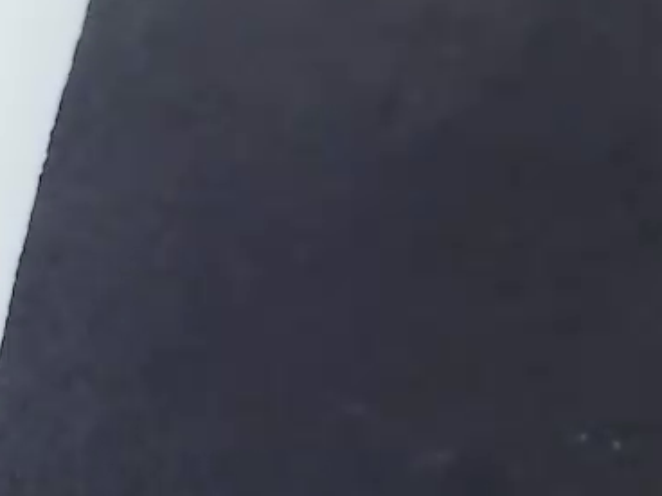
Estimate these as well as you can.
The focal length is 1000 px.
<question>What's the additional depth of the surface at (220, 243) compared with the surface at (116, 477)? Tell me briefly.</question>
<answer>Around 9.1 cm, I think.</answer>
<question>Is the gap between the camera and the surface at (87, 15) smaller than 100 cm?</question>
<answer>Yep.</answer>
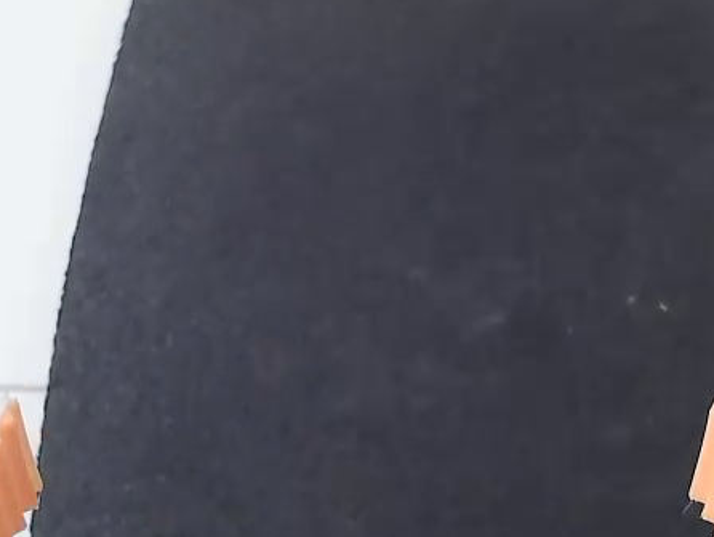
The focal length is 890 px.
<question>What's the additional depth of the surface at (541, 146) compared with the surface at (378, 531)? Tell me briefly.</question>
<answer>Around 10.1 cm, I think.</answer>
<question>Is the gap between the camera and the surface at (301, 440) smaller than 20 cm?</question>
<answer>Nope.</answer>
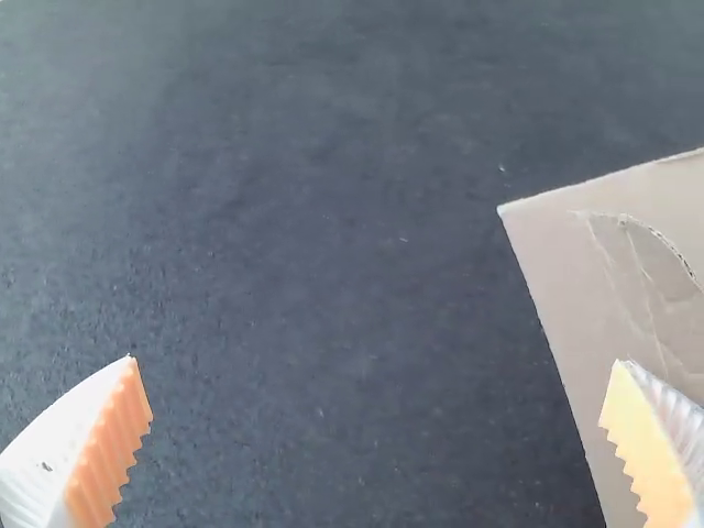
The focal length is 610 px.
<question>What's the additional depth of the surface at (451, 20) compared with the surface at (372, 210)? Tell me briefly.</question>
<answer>Around 8.2 cm, I think.</answer>
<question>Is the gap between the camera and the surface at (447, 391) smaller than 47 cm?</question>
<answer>Yep.</answer>
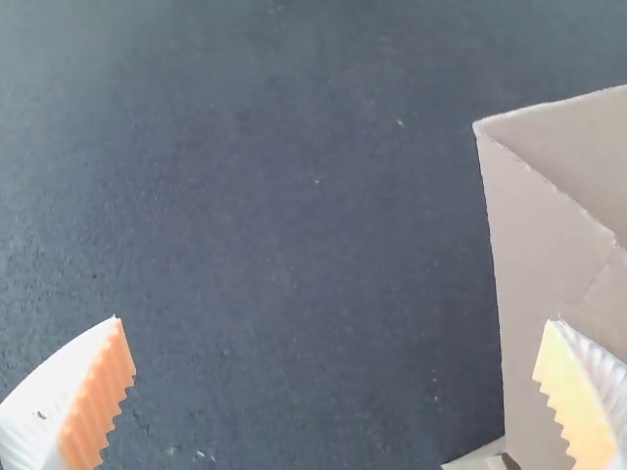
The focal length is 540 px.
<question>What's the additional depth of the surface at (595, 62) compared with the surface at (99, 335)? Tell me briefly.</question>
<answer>Around 28.5 cm, I think.</answer>
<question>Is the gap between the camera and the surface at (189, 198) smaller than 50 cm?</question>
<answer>Yep.</answer>
